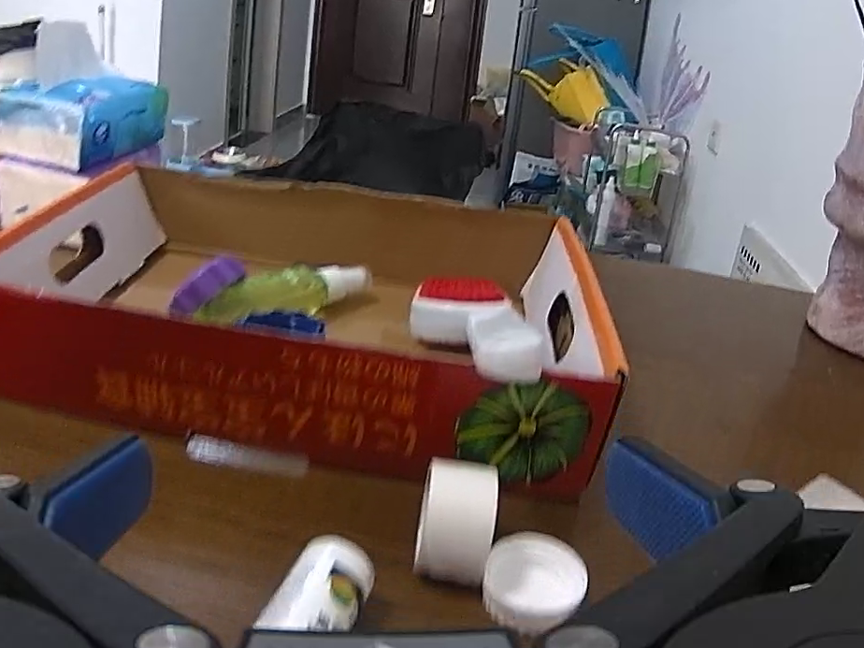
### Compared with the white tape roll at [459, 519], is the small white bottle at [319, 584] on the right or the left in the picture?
left

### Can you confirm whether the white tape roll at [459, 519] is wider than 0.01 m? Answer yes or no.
yes

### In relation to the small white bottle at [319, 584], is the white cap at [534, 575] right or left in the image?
right

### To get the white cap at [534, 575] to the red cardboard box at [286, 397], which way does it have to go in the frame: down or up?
up

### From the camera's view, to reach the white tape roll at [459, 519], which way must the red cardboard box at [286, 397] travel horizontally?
right

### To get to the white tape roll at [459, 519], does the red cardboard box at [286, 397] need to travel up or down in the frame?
down

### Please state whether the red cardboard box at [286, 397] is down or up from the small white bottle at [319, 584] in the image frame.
up

